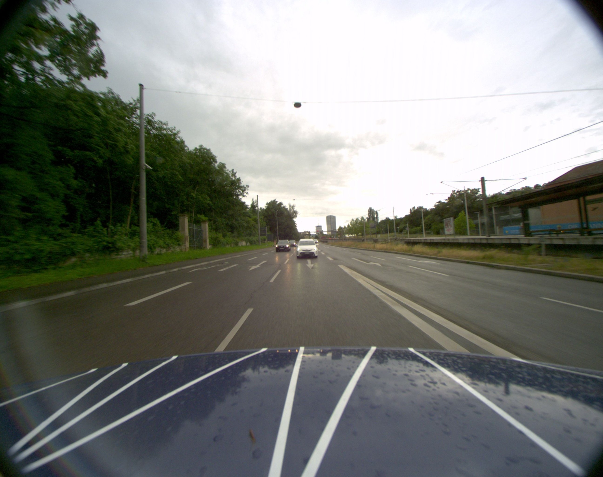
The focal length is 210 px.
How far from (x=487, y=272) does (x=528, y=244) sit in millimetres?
9230

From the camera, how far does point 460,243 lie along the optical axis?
20781 millimetres

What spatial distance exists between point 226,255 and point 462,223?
5305 cm

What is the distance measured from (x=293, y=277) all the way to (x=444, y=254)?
36.9ft

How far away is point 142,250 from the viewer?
1317cm

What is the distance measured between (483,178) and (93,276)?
29602 millimetres

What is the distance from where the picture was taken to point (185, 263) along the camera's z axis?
50.9 ft

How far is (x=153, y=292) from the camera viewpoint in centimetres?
743

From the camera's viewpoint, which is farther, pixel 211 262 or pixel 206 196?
pixel 206 196

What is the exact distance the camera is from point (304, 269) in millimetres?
11636

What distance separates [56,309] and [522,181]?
105 ft

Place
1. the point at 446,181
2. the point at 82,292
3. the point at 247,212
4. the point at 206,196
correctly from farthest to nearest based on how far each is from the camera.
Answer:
1. the point at 247,212
2. the point at 206,196
3. the point at 446,181
4. the point at 82,292

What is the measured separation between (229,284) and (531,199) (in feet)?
66.7

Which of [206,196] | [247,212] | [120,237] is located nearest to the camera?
[120,237]

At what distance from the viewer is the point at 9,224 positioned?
386 inches

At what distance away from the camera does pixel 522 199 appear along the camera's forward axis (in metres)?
15.3

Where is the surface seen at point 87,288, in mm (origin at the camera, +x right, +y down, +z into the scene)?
(-8020, 1762, 7900)

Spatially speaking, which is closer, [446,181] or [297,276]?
[297,276]

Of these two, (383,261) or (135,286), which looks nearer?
(135,286)

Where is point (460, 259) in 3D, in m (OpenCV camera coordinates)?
(9.17, 1.09, 12.33)

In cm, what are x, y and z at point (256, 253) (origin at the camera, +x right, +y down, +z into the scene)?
(-579, 158, 2679)

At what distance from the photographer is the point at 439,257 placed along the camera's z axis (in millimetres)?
14060

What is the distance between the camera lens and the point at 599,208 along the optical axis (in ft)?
105
